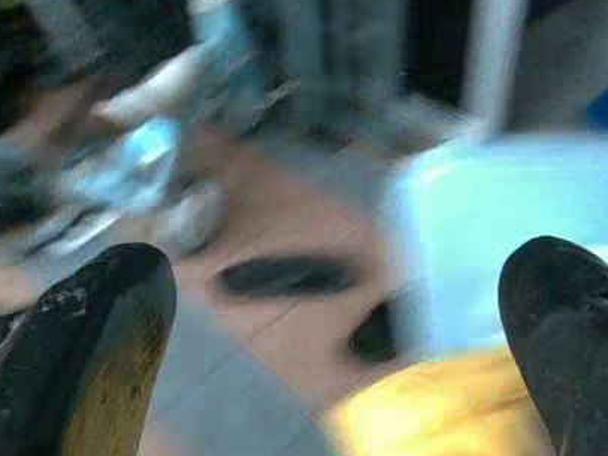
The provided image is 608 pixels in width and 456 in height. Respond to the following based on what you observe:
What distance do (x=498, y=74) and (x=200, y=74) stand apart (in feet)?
1.771

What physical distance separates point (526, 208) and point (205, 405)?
701 mm

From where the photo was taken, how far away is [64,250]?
1156 millimetres

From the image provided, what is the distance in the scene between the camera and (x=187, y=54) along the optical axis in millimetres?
1125

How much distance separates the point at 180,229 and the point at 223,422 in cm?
33.8

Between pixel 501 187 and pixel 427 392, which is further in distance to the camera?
pixel 501 187

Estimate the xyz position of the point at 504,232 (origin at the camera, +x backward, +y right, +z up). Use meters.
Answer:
(-0.360, 0.118, -0.003)

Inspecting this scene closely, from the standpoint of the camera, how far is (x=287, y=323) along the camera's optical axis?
3.284 feet

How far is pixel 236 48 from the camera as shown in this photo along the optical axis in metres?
1.180

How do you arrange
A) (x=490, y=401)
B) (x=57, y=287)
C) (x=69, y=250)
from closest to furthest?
(x=57, y=287) → (x=490, y=401) → (x=69, y=250)

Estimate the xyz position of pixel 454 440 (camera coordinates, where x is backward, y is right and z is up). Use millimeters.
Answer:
(-243, 61, -86)

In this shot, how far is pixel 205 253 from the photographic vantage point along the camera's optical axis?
111.8cm

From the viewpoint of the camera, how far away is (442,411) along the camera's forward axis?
0.255 m

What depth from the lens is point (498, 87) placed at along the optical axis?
1.121 meters

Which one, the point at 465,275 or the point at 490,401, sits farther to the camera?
the point at 465,275

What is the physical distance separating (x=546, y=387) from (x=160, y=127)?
1.059 m

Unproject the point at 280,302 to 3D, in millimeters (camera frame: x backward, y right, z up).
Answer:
(-1029, -40, -126)

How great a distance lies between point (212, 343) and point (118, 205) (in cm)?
39.3

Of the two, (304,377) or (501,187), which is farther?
(304,377)

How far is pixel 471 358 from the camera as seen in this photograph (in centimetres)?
27.0

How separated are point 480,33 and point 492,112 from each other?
152 mm

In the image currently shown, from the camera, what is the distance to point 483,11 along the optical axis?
41.71 inches

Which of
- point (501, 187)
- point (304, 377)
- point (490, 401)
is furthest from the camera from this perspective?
point (304, 377)
